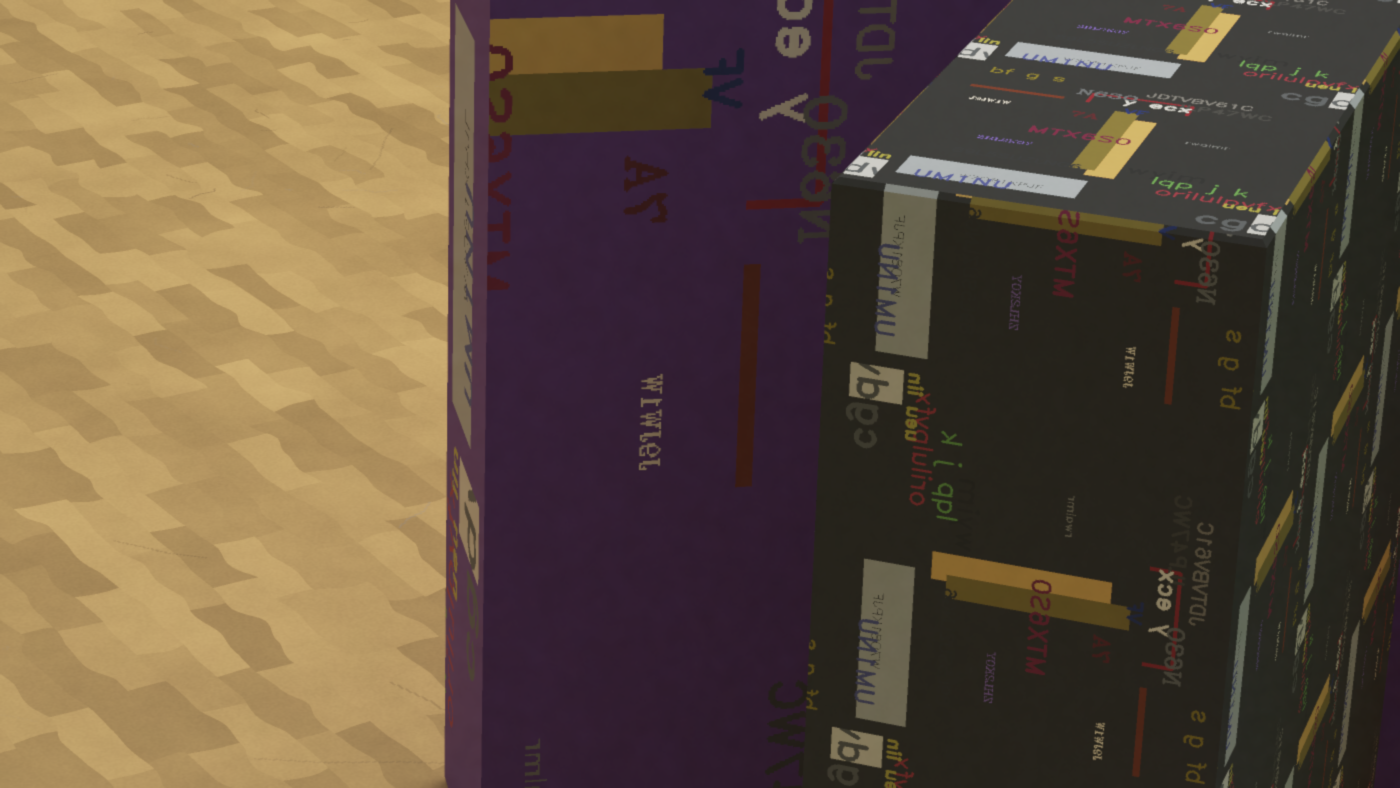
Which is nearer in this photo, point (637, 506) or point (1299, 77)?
point (1299, 77)

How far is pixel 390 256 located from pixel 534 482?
0.366 meters

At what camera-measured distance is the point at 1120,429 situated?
19.72 inches

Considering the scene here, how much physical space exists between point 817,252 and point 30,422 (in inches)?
12.39

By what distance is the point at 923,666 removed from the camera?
0.523 meters

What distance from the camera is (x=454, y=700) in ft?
2.566

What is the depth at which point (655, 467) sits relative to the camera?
73.1 centimetres

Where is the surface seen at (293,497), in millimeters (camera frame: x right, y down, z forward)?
(-98, 25, 932)

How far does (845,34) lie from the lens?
0.705m

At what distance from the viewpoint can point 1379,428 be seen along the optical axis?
61.8cm

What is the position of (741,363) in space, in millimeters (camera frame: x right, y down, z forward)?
(8, -6, 726)

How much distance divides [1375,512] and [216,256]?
1.693ft

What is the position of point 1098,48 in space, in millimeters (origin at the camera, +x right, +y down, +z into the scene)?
(58, -50, 557)

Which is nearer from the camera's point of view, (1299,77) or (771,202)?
(1299,77)

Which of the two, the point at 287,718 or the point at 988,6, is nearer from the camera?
the point at 988,6

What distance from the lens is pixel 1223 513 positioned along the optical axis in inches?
19.69

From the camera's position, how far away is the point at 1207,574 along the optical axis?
0.504m

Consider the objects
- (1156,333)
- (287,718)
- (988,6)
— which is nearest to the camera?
(1156,333)

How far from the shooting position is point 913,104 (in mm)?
531

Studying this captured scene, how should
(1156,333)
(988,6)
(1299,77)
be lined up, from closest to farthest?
(1156,333), (1299,77), (988,6)

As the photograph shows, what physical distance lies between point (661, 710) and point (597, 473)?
0.175ft

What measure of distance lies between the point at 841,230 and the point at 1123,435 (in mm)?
46

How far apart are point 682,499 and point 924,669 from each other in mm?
215
